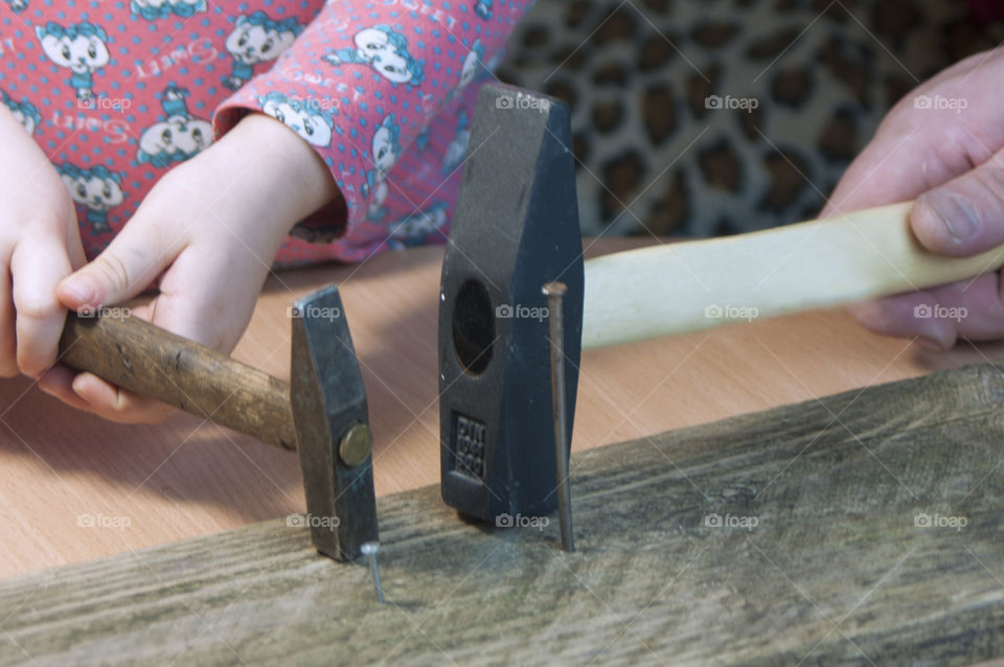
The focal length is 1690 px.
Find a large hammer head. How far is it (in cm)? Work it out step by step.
Pixel: (508, 307)
Edge pixels: (493, 518), (524, 91)
Size in the image = √((524 − 493)² + (518 − 91)²) = 428 px
Actual size ≈ 13.1 cm
Distance from the camera = focal length × actual size / size in the image = 1690 × 13.1 / 428 = 51.7 cm
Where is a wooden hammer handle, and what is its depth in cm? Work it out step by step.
Pixel: (180, 375)
Edge pixels: (65, 327), (291, 419)
Size in the image = √((291 − 65)² + (419 − 327)²) = 244 px
Actual size ≈ 7.9 cm
Distance from the camera = focal length × actual size / size in the image = 1690 × 7.9 / 244 = 54.7 cm
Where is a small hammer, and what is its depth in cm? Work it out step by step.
Pixel: (259, 401)
Edge pixels: (68, 314), (369, 461)
Size in the image = √((369 − 68)² + (461 − 314)²) = 335 px
Actual size ≈ 10.2 cm
Distance from the camera = focal length × actual size / size in the image = 1690 × 10.2 / 335 = 51.5 cm
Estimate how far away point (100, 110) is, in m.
0.722
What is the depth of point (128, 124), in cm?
72.4
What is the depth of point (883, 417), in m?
0.589
